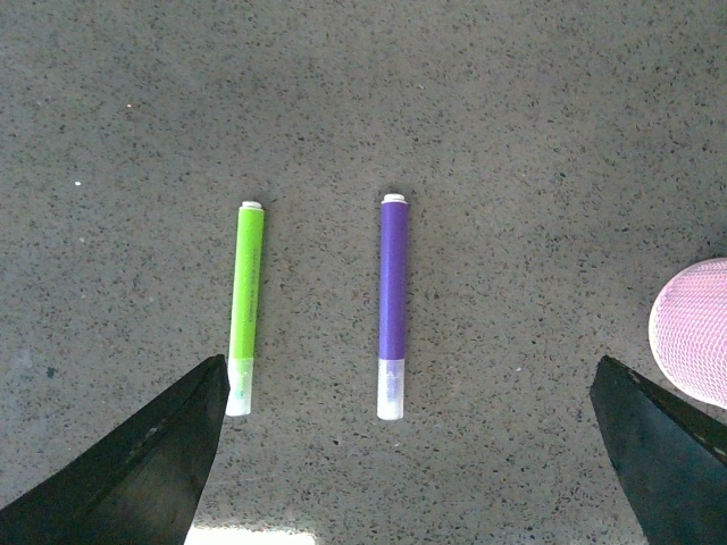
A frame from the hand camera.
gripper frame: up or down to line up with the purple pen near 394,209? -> down
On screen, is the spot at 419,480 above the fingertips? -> no
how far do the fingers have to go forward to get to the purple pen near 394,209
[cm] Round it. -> 17
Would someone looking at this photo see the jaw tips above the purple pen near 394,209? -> no
